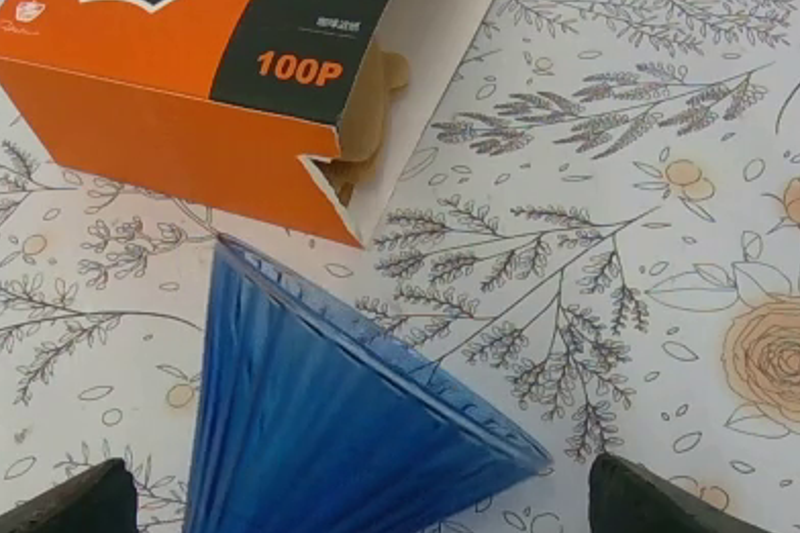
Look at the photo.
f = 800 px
Q1. Under 20 centimeters from my fingertips to the orange filter box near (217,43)?
(1) No
(2) Yes
A1. 2

Q2. Which way, and how far, should the hand shift sideways to be centered on the blue dripper? Report lengths in centimetres.
A2. 0.8 centimeters left.

Q3. Report the distance the blue dripper lies ahead of the fingertips along the gripper's heading. Report lengths in centimetres.
A3. 1.6 centimeters.

